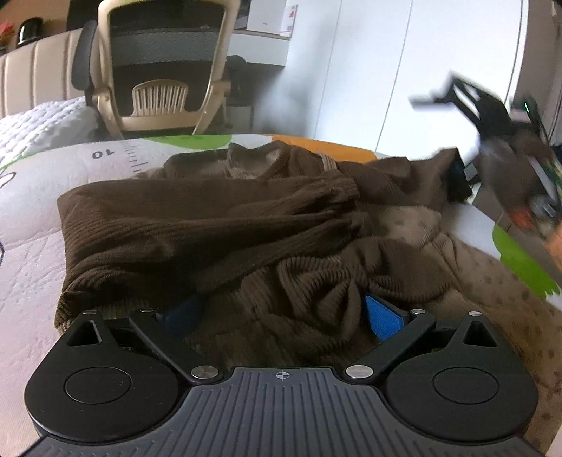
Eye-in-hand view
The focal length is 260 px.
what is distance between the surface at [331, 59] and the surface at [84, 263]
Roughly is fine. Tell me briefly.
I'd say 115 cm.
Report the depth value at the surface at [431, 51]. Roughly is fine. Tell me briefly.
About 54 cm.
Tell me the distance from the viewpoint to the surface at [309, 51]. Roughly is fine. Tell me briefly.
Roughly 102 cm.
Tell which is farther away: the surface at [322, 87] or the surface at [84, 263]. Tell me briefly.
I'd go with the surface at [322, 87].
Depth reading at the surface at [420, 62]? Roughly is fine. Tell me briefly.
It's about 58 cm away.
